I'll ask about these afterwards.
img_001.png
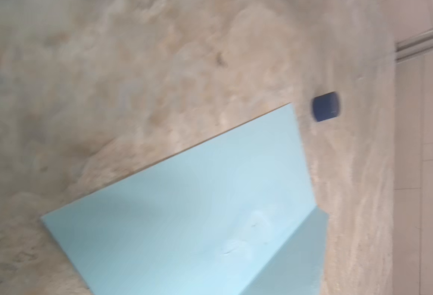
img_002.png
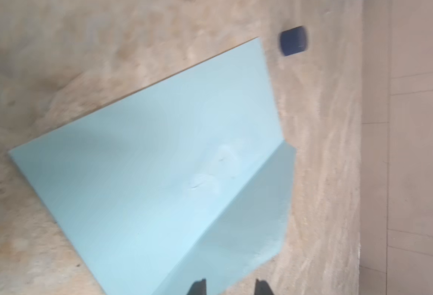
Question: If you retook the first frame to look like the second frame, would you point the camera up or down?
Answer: down

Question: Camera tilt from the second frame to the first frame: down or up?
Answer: up

